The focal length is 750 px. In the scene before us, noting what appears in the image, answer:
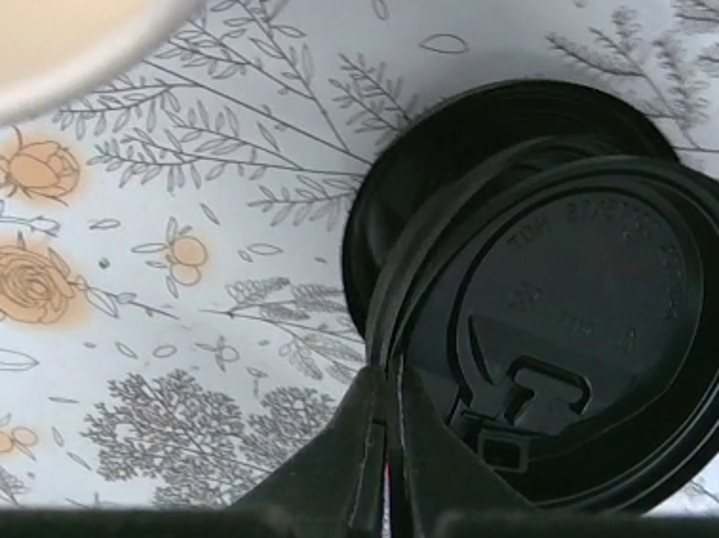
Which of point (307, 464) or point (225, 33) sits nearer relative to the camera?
point (307, 464)

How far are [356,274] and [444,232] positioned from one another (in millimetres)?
56

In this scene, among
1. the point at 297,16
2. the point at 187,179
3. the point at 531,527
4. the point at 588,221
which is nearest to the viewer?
the point at 531,527

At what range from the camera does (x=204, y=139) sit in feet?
0.66

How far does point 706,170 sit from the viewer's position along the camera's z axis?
19.6cm

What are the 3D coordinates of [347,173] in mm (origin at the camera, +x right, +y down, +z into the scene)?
(-3, -26, 203)

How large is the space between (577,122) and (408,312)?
0.07 metres

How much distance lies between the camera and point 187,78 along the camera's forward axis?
0.19 m

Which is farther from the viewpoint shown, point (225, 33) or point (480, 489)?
point (225, 33)

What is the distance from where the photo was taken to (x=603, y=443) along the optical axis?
17.7 centimetres

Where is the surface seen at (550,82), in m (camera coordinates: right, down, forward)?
(0.048, -0.047, 0.186)

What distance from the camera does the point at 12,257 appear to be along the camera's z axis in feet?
0.73

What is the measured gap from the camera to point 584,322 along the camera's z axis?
0.17m

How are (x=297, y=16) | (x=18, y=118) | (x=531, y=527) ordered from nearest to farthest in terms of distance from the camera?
(x=531, y=527)
(x=18, y=118)
(x=297, y=16)

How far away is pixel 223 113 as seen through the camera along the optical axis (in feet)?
0.65

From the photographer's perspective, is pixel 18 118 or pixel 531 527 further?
pixel 18 118

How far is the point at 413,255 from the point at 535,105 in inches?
2.15

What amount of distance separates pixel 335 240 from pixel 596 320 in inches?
3.11

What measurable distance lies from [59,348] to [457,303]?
0.14m

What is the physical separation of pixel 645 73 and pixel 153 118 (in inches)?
4.99

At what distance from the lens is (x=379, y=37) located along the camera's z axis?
185 millimetres

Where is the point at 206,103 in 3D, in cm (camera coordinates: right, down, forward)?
(-3.9, -4.3, 19.6)

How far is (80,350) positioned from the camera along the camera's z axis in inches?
9.35
